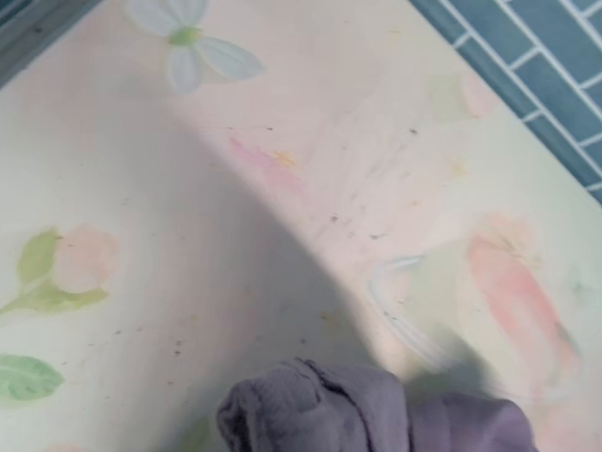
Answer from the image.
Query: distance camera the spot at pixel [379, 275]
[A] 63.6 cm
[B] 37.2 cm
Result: [B] 37.2 cm
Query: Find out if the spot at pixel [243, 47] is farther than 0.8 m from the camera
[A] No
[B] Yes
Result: [A] No
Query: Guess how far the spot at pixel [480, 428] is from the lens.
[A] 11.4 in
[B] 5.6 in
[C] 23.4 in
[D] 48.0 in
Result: [A] 11.4 in
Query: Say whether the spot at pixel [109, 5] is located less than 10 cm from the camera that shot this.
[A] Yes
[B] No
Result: [B] No
